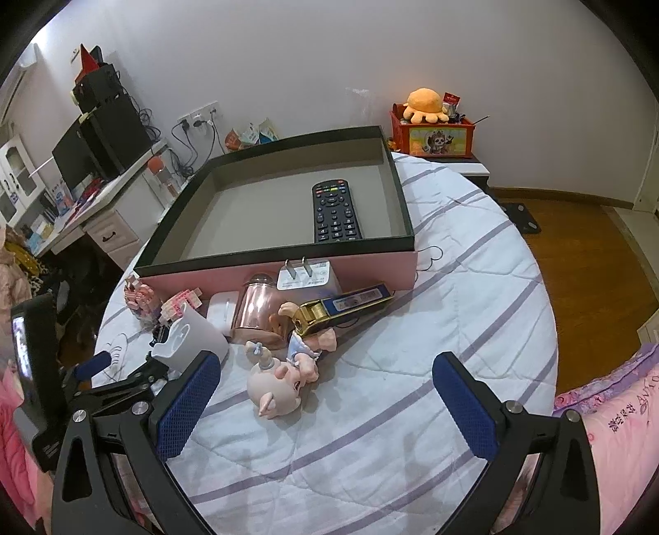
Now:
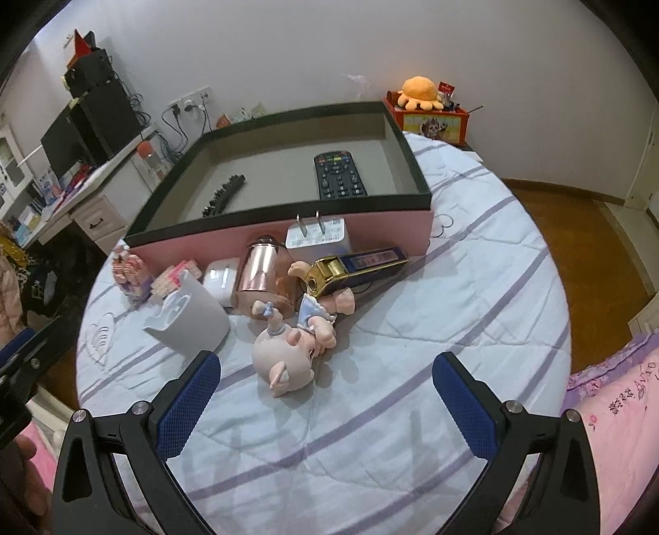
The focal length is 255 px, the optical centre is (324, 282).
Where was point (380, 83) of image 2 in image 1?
[385, 96]
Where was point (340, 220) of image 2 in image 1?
[326, 263]
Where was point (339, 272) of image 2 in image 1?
[321, 315]
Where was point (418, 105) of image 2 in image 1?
[424, 118]
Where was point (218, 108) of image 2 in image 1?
[227, 122]
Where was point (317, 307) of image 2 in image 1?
[302, 345]
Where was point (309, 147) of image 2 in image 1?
[309, 173]
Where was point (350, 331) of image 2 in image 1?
[335, 363]
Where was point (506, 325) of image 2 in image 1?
[486, 359]
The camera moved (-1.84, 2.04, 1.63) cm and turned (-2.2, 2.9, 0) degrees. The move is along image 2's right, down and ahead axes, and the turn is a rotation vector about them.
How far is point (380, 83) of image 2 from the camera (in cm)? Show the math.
Match in image 1: (385, 96)
Lens distortion: too large to triangulate
Depth by eye: about 84.8 cm
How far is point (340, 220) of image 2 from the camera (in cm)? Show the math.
Match in image 1: (326, 263)
Lens distortion: small
Without the rotation = (326, 263) rotated by (2.2, -2.9, 0) degrees = (313, 253)
Shift in y = 253 - 220 = 33 px
Pixels from centre = 253 - 282 = -29 px
Depth = (focal length * move down - pixels from centre * move ahead) / shift = (255 * 2.04 - (-29) * 1.63) / 33 = (520.2 - (-47.27)) / 33 = 567.47 / 33 = 17.2 cm
